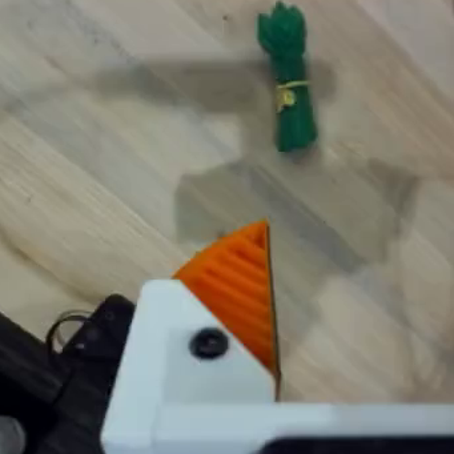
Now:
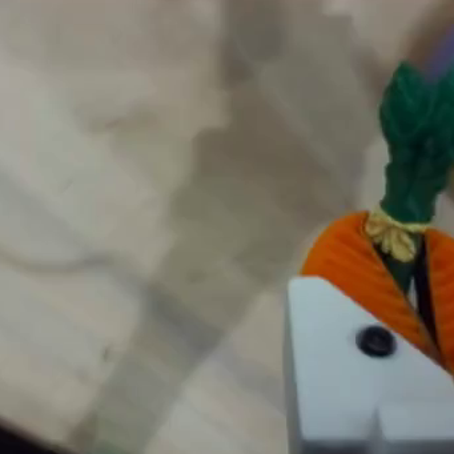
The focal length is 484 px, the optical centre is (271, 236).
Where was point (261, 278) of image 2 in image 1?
[355, 165]
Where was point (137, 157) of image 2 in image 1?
[250, 47]
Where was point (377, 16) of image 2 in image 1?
out of view
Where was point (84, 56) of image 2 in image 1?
out of view
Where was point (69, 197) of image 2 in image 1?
[195, 83]
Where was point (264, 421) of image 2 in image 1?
[362, 317]
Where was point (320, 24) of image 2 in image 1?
out of view
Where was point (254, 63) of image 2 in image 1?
out of view
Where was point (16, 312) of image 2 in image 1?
[148, 189]
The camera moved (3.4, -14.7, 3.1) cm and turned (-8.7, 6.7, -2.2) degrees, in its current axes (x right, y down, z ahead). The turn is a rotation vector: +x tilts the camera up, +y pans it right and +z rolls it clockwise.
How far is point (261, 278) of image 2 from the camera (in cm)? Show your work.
Same point in image 1: (355, 165)
Lens distortion: small
With the camera's turn undone = (355, 165) rotated by (8.7, -6.7, 2.2) degrees = (304, 91)
Disparity in y = 91 - 278 = -187 px
Pixels from centre = 91 - 236 = -145 px
Depth = (focal length * move down - pixels from centre * move ahead) / disparity = (484 * (-14.7) - (-145) * 3.1) / (-187) = (-7114.8 - (-449.5)) / (-187) = -6665.3 / (-187) = 35.6 cm
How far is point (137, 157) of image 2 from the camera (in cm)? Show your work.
Same point in image 1: (250, 47)
Lens distortion: small
With the camera's turn undone = (250, 47) rotated by (8.7, -6.7, 2.2) degrees = (198, -49)
Disparity in y = -49 - 157 = -206 px
Pixels from centre = -49 - 236 = -285 px
Depth = (focal length * move down - pixels from centre * move ahead) / disparity = (484 * (-14.7) - (-285) * 3.1) / (-206) = (-7114.8 - (-883.5)) / (-206) = -6231.3 / (-206) = 30.2 cm
